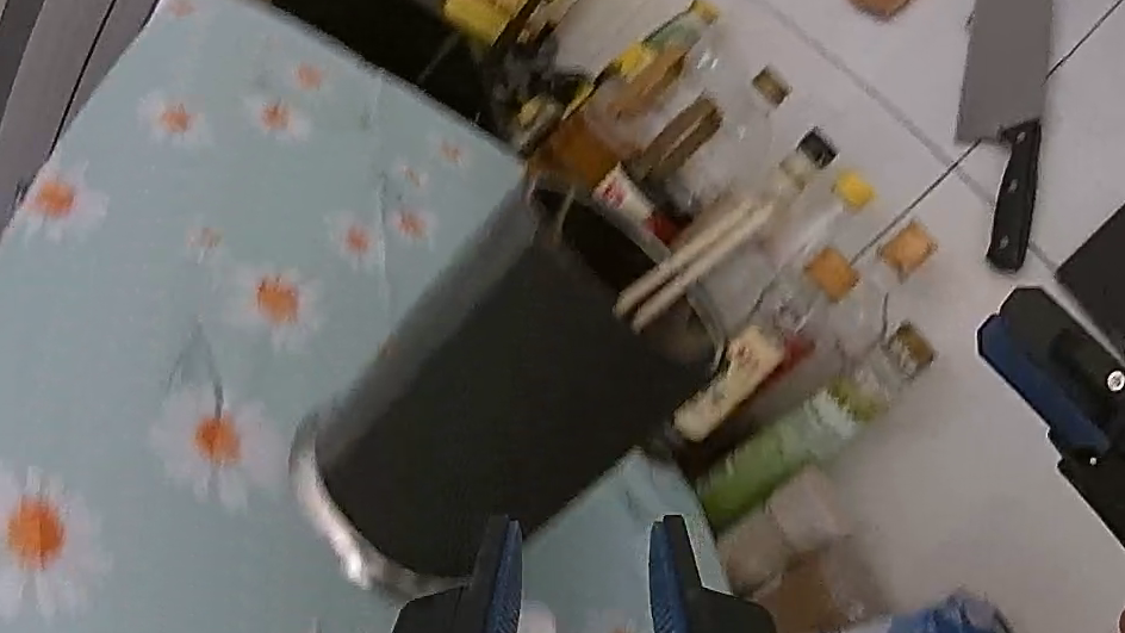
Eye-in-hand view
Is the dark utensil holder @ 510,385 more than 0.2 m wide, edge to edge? No.
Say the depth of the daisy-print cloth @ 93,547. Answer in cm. 20.8
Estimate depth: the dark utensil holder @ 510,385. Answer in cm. 24.9
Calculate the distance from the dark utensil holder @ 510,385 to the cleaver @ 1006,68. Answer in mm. 508
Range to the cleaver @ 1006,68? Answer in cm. 50.0
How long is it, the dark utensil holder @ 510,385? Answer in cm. 18.8
